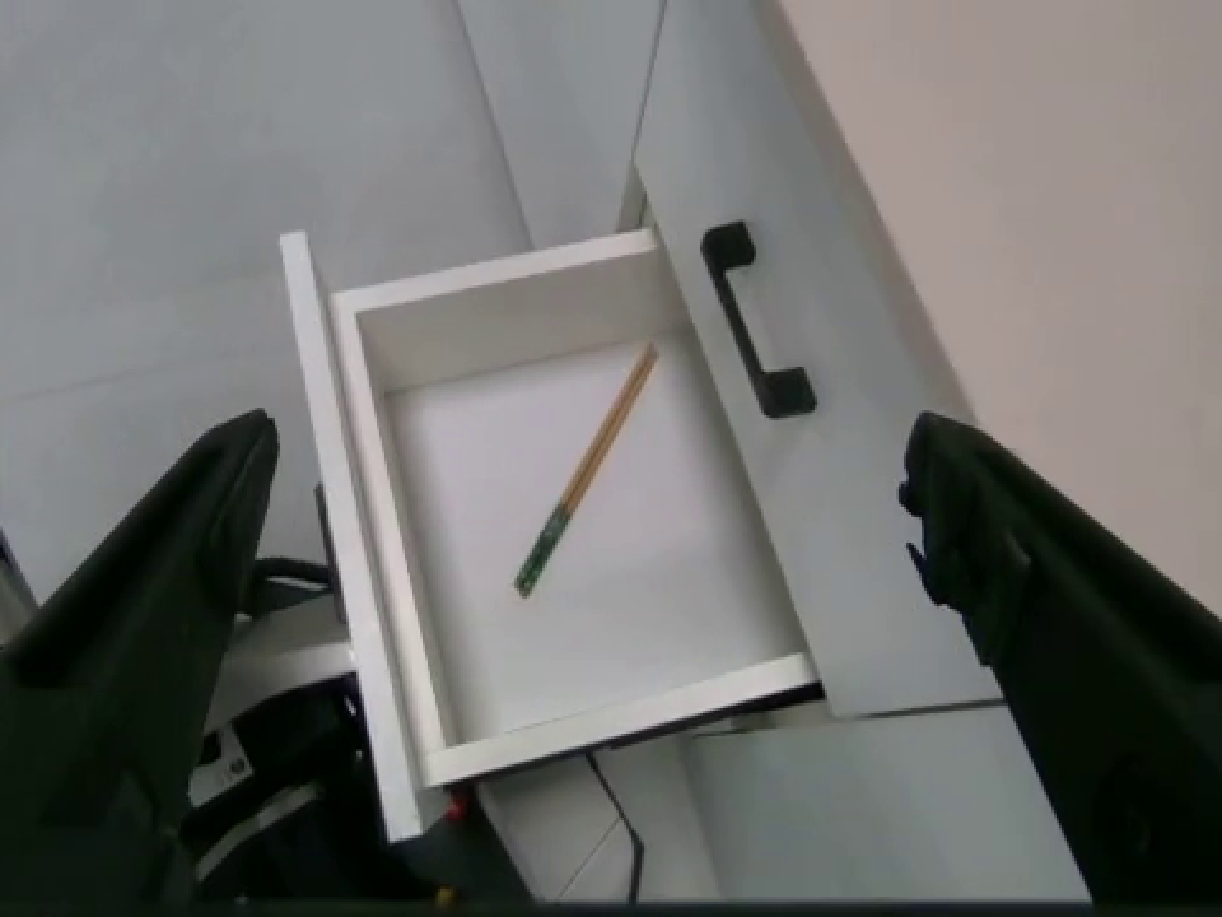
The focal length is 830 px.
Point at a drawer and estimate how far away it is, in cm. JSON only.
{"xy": [469, 360], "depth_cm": 66.1}
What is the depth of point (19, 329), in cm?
111.5
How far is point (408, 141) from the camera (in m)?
1.18
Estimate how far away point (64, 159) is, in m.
1.20
